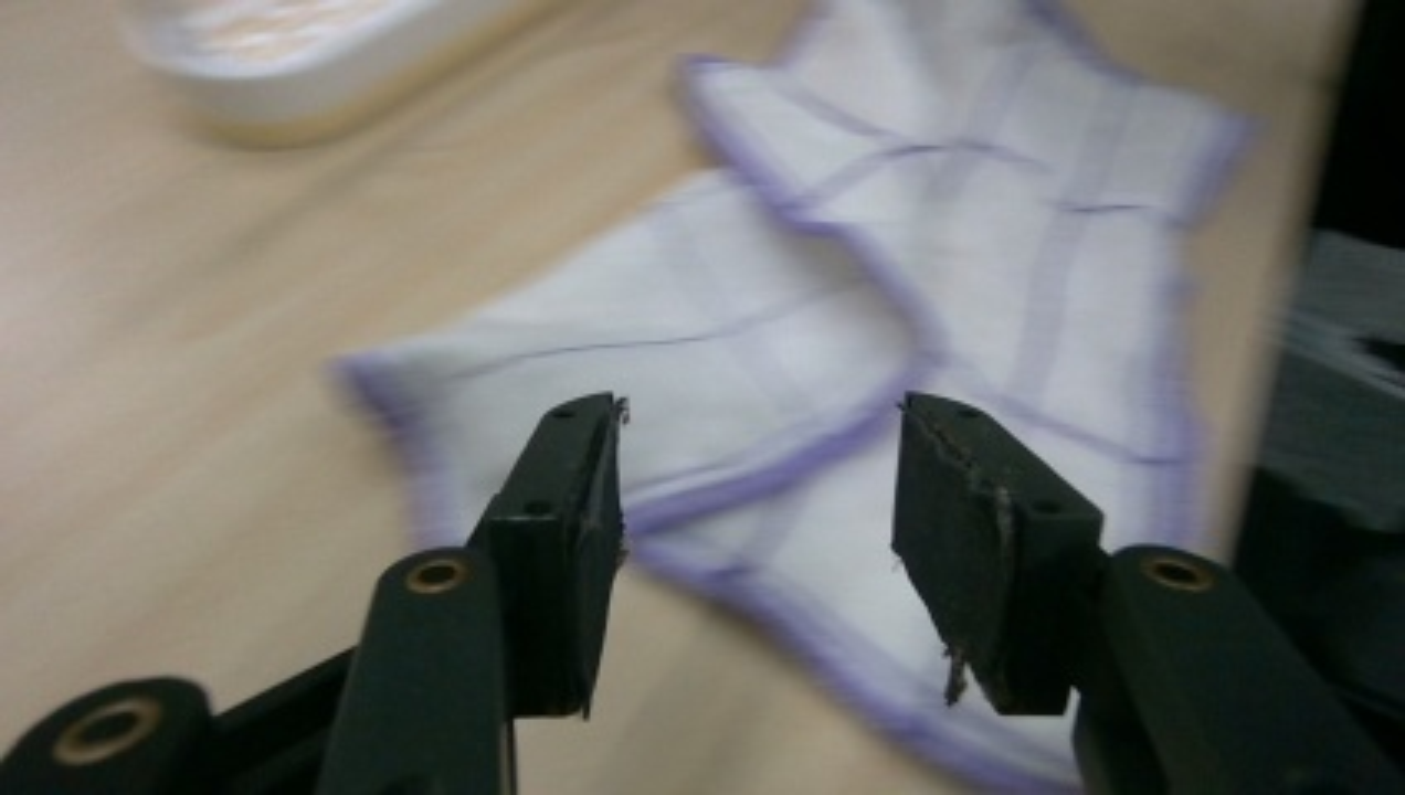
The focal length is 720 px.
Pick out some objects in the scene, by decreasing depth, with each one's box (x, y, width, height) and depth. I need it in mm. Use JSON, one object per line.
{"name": "white cloth", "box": [341, 0, 902, 792], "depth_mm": 242}
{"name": "white plastic container", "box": [123, 0, 437, 146], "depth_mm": 209}

